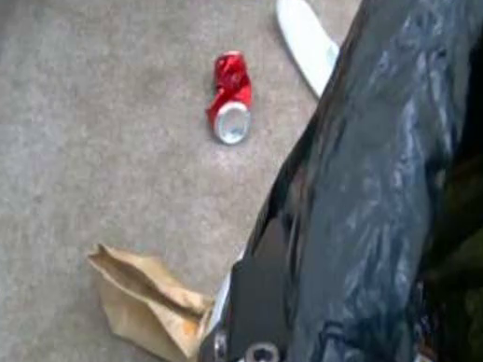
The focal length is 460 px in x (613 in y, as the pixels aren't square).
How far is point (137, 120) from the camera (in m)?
0.685
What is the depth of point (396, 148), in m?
0.078
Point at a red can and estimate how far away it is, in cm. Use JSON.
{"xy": [228, 95], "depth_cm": 68.6}
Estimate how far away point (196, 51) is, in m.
0.772
